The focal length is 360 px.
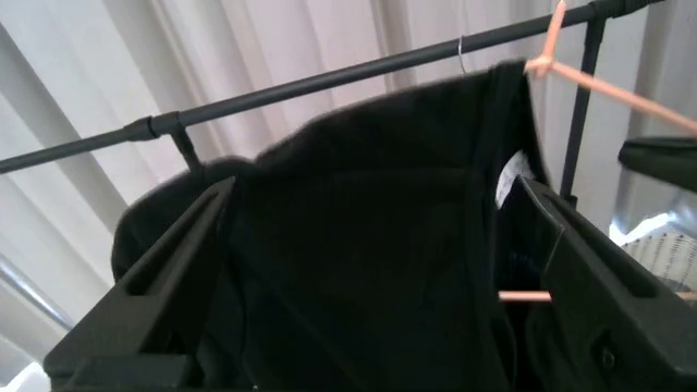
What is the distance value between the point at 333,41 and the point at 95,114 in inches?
27.28

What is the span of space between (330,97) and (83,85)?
2.170ft

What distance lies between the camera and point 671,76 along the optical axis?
116.2 cm

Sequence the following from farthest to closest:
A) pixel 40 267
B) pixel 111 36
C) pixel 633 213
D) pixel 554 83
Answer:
pixel 633 213, pixel 40 267, pixel 554 83, pixel 111 36

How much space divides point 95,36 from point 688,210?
2182 millimetres

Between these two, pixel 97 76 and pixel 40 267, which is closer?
pixel 97 76

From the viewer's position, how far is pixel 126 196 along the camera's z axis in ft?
3.70

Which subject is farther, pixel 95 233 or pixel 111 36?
pixel 95 233

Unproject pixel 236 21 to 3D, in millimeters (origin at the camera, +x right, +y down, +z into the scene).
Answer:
(-282, -457, 907)

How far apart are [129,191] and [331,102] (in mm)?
707

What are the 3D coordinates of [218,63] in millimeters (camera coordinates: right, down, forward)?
(-346, -365, 955)

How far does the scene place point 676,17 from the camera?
3.492 feet

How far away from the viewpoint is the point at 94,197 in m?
1.13

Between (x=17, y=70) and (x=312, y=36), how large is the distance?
780mm

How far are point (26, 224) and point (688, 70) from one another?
2248mm

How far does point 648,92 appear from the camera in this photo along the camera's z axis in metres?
1.17

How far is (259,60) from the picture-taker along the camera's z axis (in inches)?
37.73

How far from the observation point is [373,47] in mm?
956

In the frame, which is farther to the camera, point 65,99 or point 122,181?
point 122,181

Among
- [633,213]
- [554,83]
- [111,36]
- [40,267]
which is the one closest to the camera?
[111,36]

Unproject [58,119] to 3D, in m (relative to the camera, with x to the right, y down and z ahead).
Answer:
(-0.818, -0.225, 0.995)

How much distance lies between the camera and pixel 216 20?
901 mm

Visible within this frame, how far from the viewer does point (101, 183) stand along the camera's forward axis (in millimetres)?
1112
